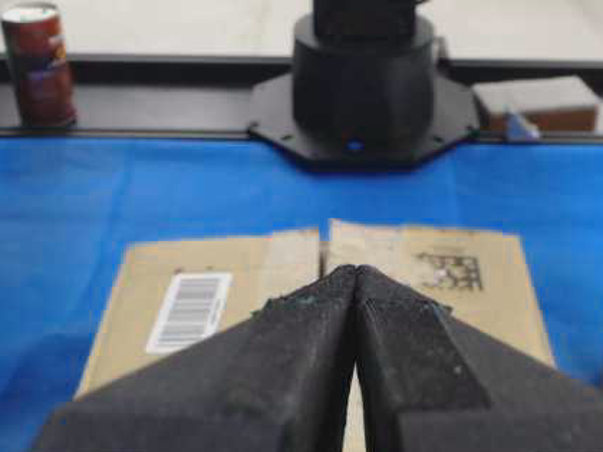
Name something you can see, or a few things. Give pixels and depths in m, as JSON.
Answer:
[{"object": "red can", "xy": [39, 62], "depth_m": 0.878}]

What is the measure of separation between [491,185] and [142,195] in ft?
0.93

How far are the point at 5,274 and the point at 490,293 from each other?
37.6 centimetres

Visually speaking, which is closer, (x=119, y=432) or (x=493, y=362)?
(x=119, y=432)

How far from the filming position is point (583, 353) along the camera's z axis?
54.6cm

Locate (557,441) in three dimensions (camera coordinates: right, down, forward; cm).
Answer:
(1.9, 1.6, 6.7)

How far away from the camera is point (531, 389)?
0.08m

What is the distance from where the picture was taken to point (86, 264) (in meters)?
0.66

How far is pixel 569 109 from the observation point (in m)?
0.83

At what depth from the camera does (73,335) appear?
0.59 metres

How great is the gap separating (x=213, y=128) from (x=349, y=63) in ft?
0.54

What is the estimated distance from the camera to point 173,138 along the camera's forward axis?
83.4cm

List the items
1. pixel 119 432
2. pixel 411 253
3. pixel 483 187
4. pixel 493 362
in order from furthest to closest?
pixel 483 187 > pixel 411 253 > pixel 493 362 > pixel 119 432

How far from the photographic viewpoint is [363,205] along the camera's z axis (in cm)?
71.4

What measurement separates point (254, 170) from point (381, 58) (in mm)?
140

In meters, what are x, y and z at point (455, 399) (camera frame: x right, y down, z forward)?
(0.013, 0.015, 0.078)

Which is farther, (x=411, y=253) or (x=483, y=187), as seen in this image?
(x=483, y=187)

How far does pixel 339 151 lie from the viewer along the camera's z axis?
0.77 m
